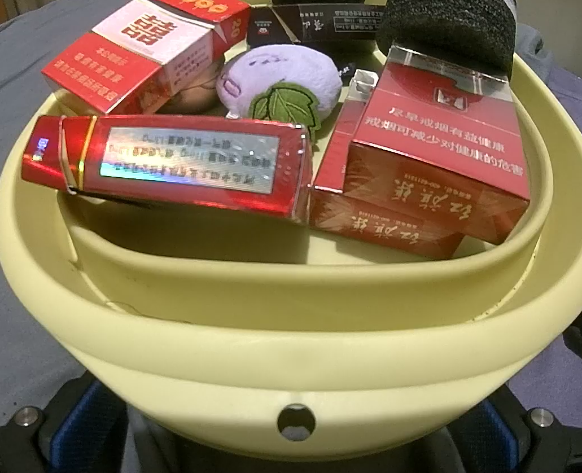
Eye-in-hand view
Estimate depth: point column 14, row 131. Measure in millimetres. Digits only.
187
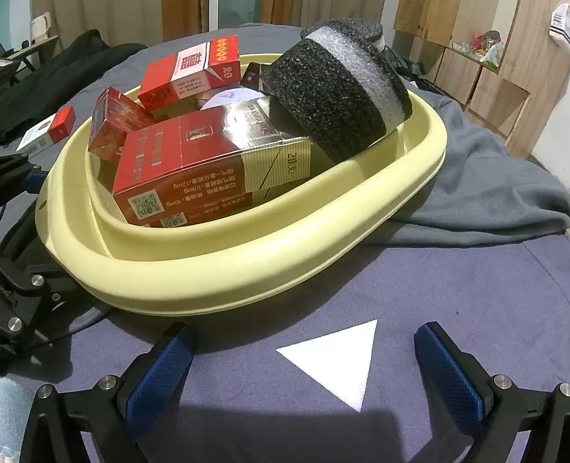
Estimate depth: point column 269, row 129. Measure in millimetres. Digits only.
122
